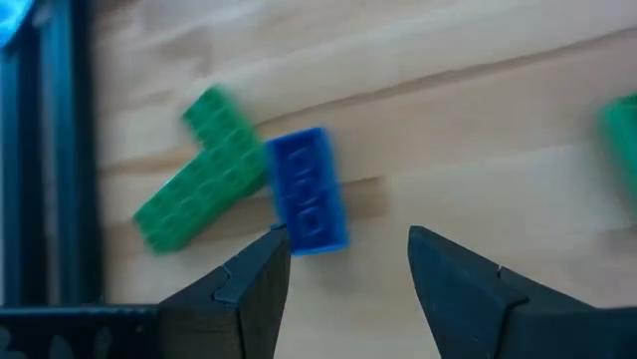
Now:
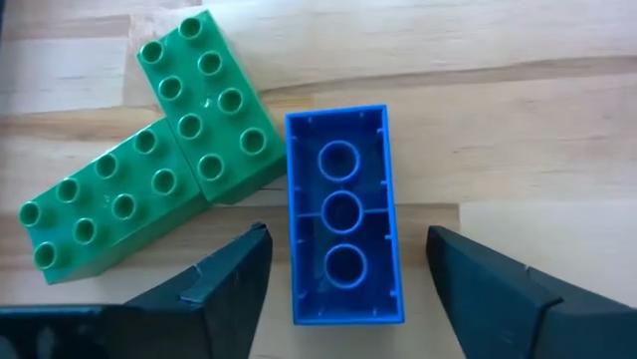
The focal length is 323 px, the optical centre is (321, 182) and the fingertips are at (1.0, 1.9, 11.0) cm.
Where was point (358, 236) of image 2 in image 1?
[317, 204]
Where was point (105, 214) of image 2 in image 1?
[177, 213]
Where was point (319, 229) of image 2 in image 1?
[295, 203]
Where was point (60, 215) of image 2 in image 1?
[153, 217]
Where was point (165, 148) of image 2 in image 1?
[204, 169]
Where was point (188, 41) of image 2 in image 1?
[207, 105]
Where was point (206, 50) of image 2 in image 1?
[218, 109]
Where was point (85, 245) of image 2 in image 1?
[169, 233]
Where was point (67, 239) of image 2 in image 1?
[159, 230]
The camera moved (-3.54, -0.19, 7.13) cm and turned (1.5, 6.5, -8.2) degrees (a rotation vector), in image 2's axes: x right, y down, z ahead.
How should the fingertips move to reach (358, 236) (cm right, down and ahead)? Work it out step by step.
Match in image 1: (317, 204)
Lens distortion: small
With the camera's turn undone = (317, 204) rotated by (-1.5, -6.5, 8.2) degrees = (276, 209)
Shift in x = 276 - 358 = -82 px
Pixels from centre = 276 - 321 = -45 px
Depth = (focal length · move right - pixels from centre · move ahead) / shift = (323 · (-3.54) - (-45) · 7.13) / (-82) = (-1143.42 - (-320.85)) / (-82) = -822.57 / (-82) = 10.0 cm
Right of the camera = (x - centre x) · depth / focal length = (358 - 321) · 10.0 / 323 = 1.1 cm
Down from the camera = (y - centre y) · depth / focal length = (236 - 182) · 10.0 / 323 = 1.7 cm
Offset = (right, down, depth) - fingertips = (1.1, 1.7, 10.0) - (1.0, 1.9, 11.0) = (0.1, -0.2, -1.0) cm
Between the fingers? yes
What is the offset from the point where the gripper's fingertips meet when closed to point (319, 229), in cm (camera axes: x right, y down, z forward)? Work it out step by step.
Match in image 1: (295, 203)
Lens distortion: small
With the camera's turn undone = (295, 203) rotated by (-1.5, -6.5, 8.2) degrees = (254, 205)
Shift in x = 254 - 319 = -65 px
Pixels from centre = 254 - 321 = -67 px
Depth = (focal length · move right - pixels from centre · move ahead) / shift = (323 · (-3.54) - (-67) · 7.13) / (-65) = (-1143.42 - (-477.71)) / (-65) = -665.71 / (-65) = 10.2 cm
Right of the camera = (x - centre x) · depth / focal length = (319 - 321) · 10.2 / 323 = -0.1 cm
Down from the camera = (y - centre y) · depth / focal length = (229 - 182) · 10.2 / 323 = 1.5 cm
Offset = (right, down, depth) - fingertips = (-0.1, 1.5, 10.2) - (1.0, 1.9, 11.0) = (-1.1, -0.4, -0.8) cm
Between the fingers? yes
